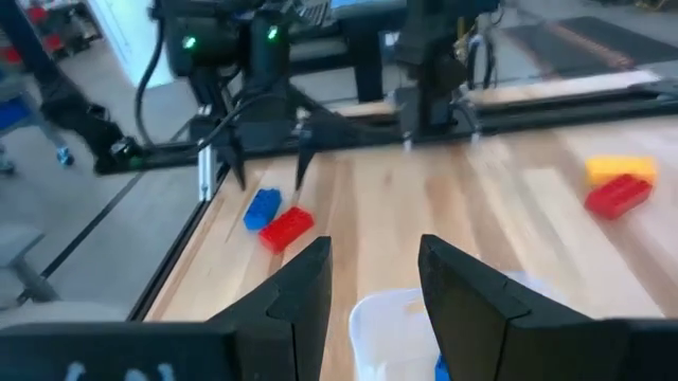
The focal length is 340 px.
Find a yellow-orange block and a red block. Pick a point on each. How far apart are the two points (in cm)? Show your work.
Yellow-orange block: pixel (606, 167), depth ≈ 41.4 cm
Red block: pixel (288, 227), depth ≈ 42.2 cm
Gap across the image ≈ 39.5 cm
Depth gap = 42.2 − 41.4 = 0.8 cm
Straight-line distance = √(gap across the image² + depth gap²) = √(39.5² + 0.8²) = 39.5 cm
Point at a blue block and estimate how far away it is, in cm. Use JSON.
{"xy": [260, 215], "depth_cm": 44.7}
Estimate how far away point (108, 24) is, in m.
3.37
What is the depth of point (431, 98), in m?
0.52
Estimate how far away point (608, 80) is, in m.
0.60
